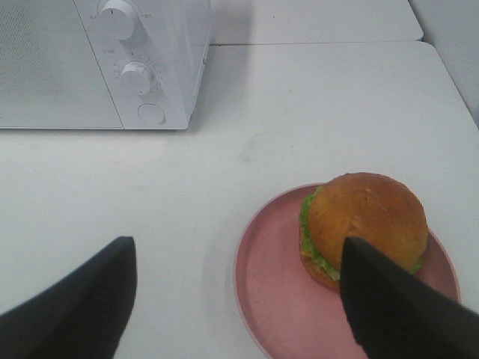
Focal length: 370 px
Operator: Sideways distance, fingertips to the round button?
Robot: left 110 millimeters
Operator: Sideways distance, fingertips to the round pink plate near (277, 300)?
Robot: right 41 millimeters
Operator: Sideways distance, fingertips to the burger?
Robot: right 110 millimeters
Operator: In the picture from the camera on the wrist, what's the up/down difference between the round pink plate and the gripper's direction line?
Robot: down 183 millimeters
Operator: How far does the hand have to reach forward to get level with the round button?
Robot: about 398 millimeters
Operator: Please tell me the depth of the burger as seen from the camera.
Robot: about 320 millimeters
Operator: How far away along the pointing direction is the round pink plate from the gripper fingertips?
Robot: about 195 millimeters
